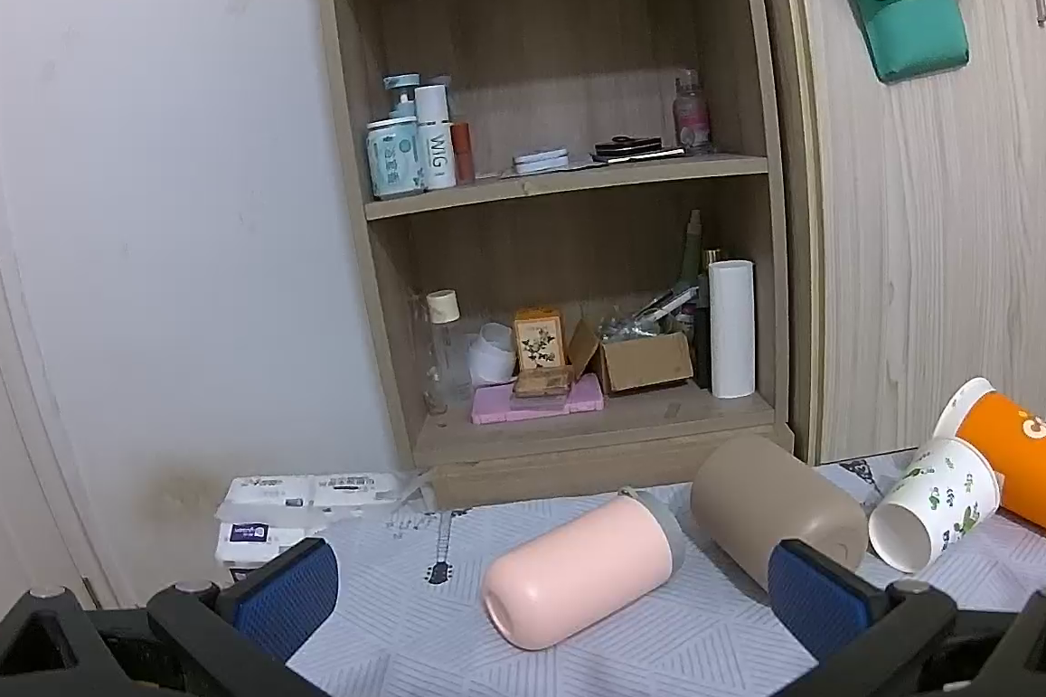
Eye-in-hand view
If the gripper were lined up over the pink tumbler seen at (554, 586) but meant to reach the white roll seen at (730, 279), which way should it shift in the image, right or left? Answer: right
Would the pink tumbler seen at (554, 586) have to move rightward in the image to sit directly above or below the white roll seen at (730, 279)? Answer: yes
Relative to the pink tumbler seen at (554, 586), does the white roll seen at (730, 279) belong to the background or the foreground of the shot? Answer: the background
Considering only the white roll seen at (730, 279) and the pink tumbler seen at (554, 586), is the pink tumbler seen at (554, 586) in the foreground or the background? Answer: the foreground
